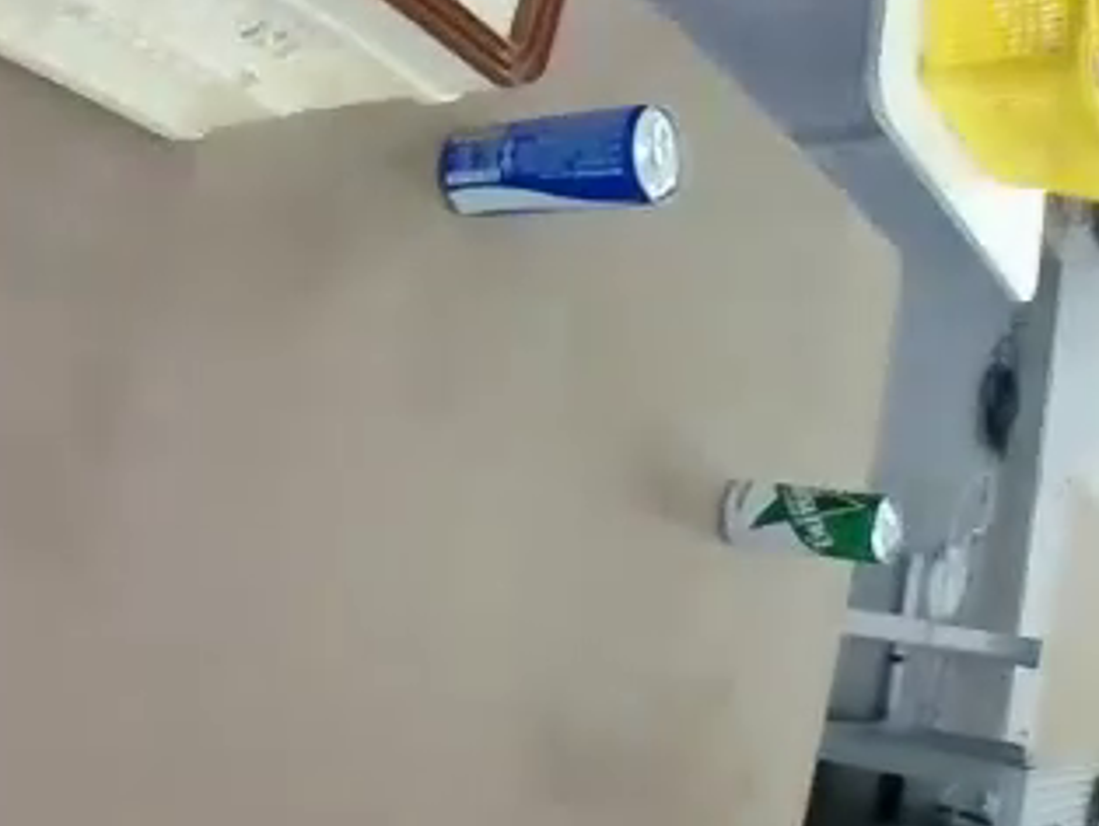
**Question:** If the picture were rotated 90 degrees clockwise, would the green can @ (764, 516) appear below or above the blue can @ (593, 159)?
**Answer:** Below

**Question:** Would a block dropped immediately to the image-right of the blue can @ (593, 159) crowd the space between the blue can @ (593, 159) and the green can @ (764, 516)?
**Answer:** Yes

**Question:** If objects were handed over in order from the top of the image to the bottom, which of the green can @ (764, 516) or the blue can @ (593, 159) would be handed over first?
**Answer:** The blue can

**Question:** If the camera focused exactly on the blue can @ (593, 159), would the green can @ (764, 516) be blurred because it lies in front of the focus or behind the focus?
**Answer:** Behind the focus

